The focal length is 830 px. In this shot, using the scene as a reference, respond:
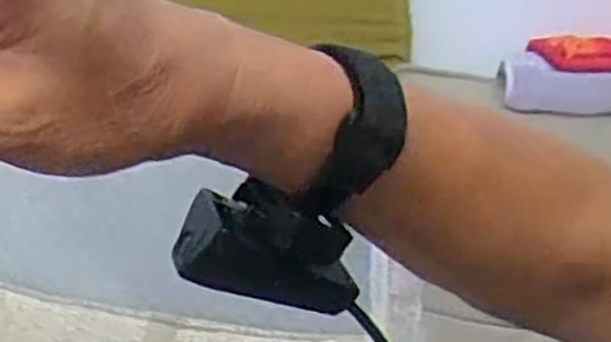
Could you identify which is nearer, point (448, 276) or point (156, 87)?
point (156, 87)

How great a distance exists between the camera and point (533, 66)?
1.120m

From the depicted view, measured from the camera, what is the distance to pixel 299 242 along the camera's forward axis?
1.011 feet

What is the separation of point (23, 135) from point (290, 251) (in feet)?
0.416

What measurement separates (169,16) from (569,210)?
19.9cm

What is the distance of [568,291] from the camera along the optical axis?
0.359 m

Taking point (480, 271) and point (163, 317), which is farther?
point (163, 317)

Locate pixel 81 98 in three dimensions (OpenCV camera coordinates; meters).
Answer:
(-0.058, -0.019, 0.214)

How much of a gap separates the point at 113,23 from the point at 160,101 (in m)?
0.028

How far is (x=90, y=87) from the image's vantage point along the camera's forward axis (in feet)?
0.704

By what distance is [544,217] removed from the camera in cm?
35.3

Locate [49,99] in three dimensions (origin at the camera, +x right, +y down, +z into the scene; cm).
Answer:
(-6.5, -1.8, 20.9)

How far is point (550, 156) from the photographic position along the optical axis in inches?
14.11

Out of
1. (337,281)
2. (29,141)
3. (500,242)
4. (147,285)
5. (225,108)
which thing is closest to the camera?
(29,141)

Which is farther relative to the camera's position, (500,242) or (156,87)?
(500,242)

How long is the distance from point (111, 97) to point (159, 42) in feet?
0.069

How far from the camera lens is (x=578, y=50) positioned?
1124mm

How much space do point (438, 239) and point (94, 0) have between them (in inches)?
7.70

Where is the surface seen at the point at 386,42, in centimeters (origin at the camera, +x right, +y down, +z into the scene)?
(11.8, -18.6, 122.6)

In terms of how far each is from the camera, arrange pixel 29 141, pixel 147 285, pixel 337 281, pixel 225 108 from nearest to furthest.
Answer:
pixel 29 141 → pixel 225 108 → pixel 337 281 → pixel 147 285

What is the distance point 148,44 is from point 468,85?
102.8cm

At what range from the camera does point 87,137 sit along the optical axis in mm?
222

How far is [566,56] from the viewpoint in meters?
1.128
